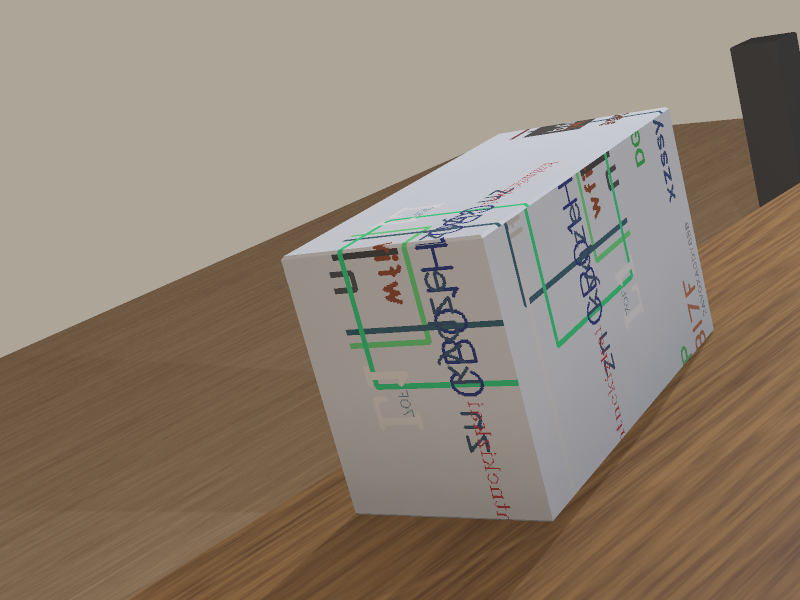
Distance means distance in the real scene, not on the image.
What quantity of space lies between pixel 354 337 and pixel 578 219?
0.07 meters

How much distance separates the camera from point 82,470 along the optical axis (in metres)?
3.34

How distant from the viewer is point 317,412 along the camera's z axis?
3.30 metres

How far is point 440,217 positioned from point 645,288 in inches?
3.12

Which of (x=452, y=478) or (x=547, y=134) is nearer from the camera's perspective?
(x=452, y=478)

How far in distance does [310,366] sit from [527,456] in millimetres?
3401

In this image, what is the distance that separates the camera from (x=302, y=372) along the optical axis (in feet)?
12.02

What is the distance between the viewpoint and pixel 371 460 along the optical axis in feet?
1.12

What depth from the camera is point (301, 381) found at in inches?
141.14

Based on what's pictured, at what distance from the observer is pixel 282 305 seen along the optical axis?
447.3 cm

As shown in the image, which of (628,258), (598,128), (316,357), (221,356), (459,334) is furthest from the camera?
(221,356)

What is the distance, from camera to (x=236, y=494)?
290.7 centimetres

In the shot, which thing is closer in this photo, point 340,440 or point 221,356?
point 340,440

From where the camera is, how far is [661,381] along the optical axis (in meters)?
0.38

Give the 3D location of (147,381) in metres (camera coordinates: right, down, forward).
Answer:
(-0.801, 0.258, 3.995)

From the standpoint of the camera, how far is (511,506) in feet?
1.06

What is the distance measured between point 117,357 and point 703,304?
411.7cm

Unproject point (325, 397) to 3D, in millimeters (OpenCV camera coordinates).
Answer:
(-20, 26, 342)

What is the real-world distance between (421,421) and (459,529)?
0.03 m

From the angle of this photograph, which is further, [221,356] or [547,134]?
[221,356]

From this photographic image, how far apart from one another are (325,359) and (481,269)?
0.192 ft

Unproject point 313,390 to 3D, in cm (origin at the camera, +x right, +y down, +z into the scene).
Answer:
(-23.9, 25.0, 348.0)

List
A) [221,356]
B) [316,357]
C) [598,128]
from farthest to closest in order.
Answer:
[221,356]
[598,128]
[316,357]
